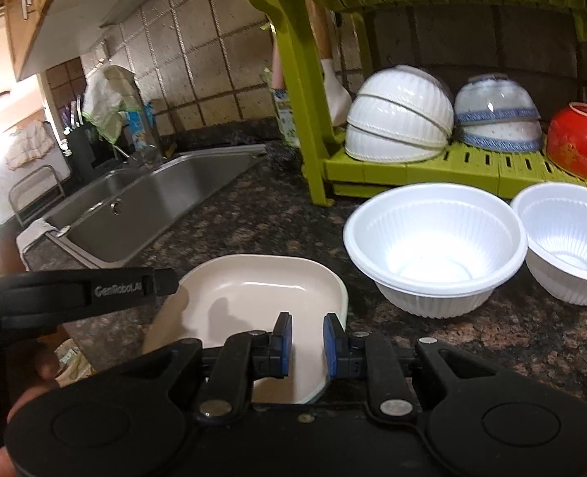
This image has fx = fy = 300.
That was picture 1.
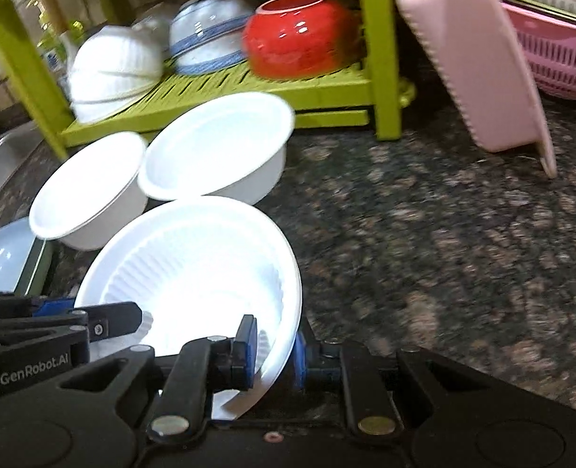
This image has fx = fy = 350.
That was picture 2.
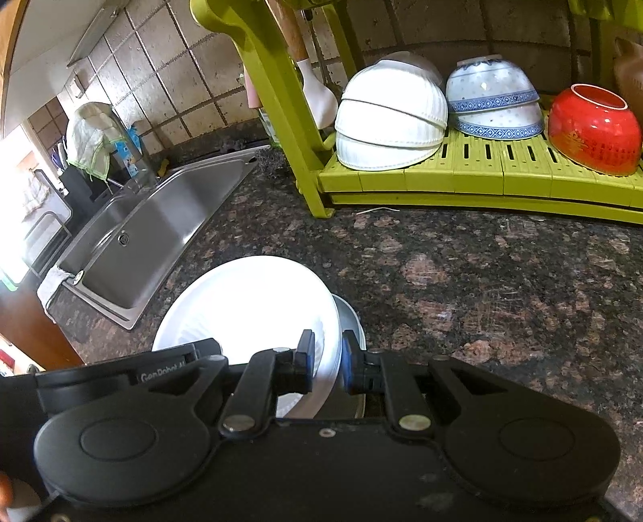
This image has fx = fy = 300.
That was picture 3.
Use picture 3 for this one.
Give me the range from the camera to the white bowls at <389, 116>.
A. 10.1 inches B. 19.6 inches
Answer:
A
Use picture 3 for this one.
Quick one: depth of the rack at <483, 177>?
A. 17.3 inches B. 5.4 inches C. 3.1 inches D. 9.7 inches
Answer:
D
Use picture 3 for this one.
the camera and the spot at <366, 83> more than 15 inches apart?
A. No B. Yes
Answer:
A
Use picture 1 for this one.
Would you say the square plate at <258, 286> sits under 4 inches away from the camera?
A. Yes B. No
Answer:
B
